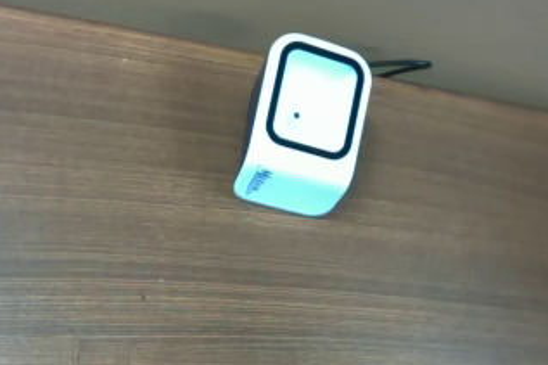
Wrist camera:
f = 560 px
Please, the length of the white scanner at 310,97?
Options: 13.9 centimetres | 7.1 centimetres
13.9 centimetres

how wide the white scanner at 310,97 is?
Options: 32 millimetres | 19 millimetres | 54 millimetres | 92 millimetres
92 millimetres

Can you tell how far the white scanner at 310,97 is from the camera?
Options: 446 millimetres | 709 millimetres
446 millimetres

